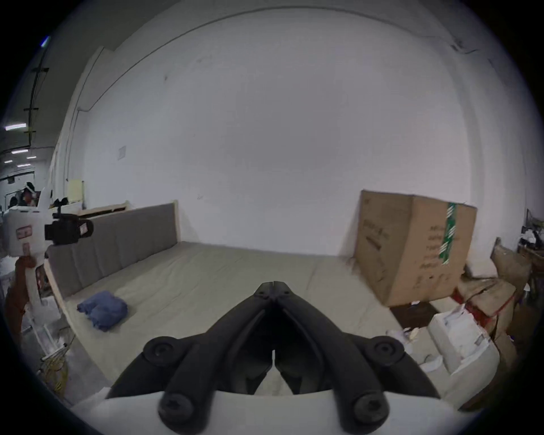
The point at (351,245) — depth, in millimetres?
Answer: 1124 mm
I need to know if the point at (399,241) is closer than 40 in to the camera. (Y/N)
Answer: Y
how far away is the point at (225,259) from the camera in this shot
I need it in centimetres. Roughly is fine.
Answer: 104 cm
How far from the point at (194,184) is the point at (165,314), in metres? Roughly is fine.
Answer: 1.06 m
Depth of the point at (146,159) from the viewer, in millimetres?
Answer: 1321 mm
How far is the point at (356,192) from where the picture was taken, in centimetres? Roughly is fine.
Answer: 105 cm
